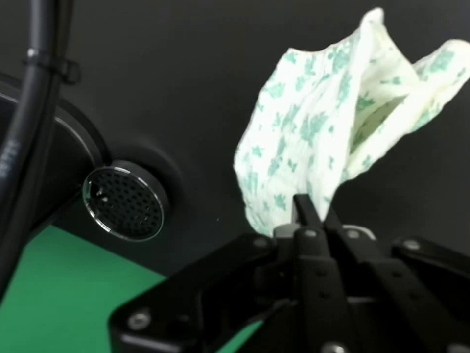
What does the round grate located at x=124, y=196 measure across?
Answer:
87 mm.
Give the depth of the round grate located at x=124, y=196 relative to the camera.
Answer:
360 mm.
